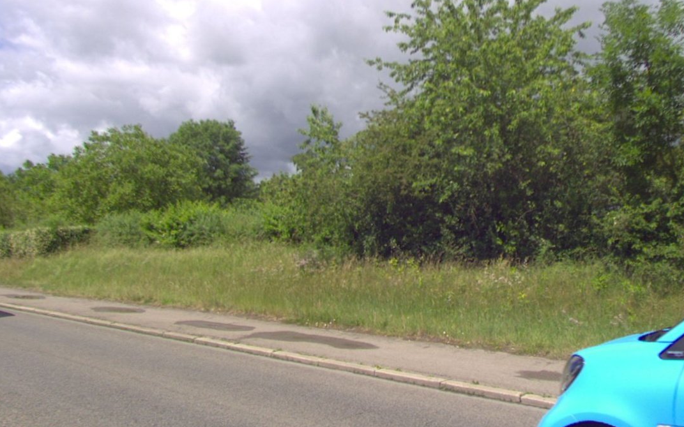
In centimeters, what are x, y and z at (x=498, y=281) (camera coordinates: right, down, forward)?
(326, 136, 1296)

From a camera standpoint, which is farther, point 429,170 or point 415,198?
point 415,198

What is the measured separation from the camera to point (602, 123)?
12848 mm

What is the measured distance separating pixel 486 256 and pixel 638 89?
203 inches

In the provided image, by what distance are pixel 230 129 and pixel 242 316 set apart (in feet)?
210

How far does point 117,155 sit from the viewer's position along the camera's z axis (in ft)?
129

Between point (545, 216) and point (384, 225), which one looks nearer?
point (545, 216)

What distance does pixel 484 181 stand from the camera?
578 inches

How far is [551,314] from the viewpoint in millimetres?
11084

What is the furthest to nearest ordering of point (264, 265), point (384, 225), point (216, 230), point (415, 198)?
point (216, 230) > point (264, 265) > point (384, 225) > point (415, 198)

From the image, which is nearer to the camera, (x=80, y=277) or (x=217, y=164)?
(x=80, y=277)

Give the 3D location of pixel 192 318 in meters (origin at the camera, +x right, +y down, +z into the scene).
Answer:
(-3.07, 2.13, 13.55)

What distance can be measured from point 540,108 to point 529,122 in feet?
1.29

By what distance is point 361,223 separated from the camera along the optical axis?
20.1 metres

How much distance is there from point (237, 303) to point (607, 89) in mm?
9175

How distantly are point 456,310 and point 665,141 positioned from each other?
5.13m

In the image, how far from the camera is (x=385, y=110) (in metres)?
19.4

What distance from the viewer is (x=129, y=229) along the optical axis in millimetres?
30850

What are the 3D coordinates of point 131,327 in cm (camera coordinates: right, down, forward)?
(-390, 207, 1227)

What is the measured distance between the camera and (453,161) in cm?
1541

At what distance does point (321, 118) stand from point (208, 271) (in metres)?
5.87

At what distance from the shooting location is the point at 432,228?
1649cm

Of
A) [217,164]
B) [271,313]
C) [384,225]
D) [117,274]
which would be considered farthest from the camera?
[217,164]
